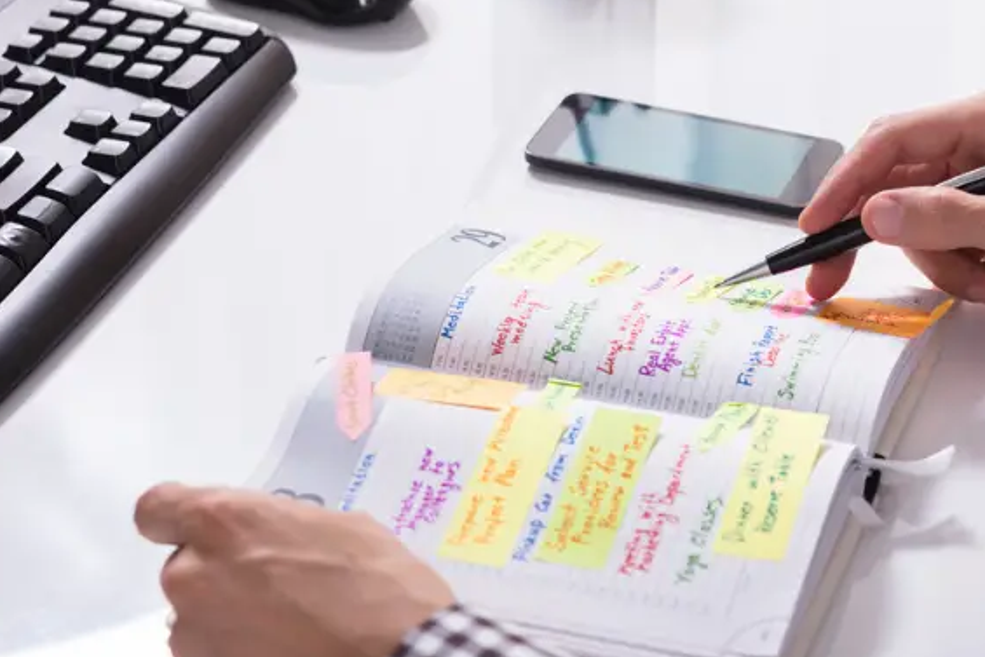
1. Is the smartphone at column 684, row 152 less than 200 centimetres away from where the picture was taken?
Yes.
2. Is the black ballpoint pen at column 858, row 237 less than 39 centimetres away from where the picture was taken?
No.
3. Is the open notebook at column 616, row 448 less than 35 centimetres away from where the picture was taken?
No.
